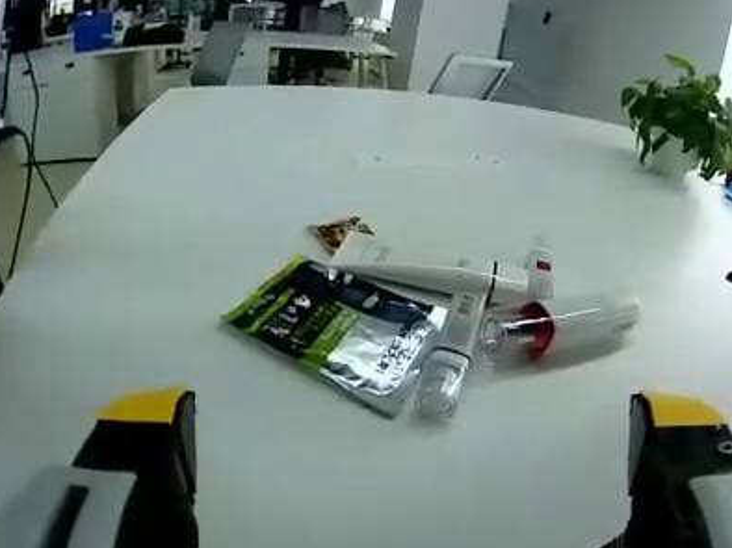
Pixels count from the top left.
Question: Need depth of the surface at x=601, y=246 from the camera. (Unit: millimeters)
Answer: Close to 475 mm.

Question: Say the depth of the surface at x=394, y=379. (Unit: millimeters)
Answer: I'd estimate 285 mm.

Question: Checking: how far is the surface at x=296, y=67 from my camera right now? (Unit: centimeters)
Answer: It's about 294.6 cm away.

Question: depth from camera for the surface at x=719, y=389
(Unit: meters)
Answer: The depth is 0.266 m.

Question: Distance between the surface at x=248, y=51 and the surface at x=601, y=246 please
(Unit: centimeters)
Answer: My estimate is 221.3 cm.

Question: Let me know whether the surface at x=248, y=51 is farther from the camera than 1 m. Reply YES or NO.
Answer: YES.

